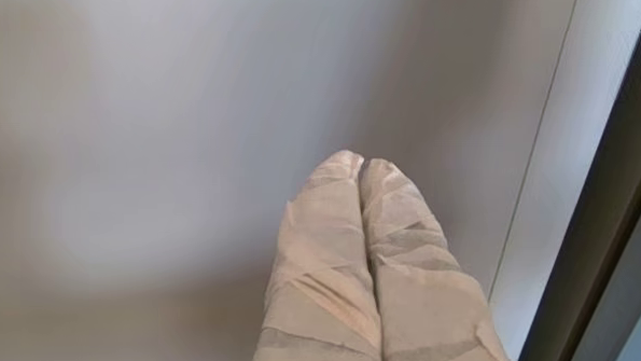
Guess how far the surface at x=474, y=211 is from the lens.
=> 0.620 m
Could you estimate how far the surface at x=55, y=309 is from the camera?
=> 0.520 m
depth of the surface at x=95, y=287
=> 0.519 m
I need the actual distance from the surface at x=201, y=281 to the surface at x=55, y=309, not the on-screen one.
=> 0.112 m
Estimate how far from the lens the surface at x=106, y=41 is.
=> 0.395 m
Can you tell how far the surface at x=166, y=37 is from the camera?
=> 0.407 m
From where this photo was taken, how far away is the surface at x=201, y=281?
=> 0.556 m
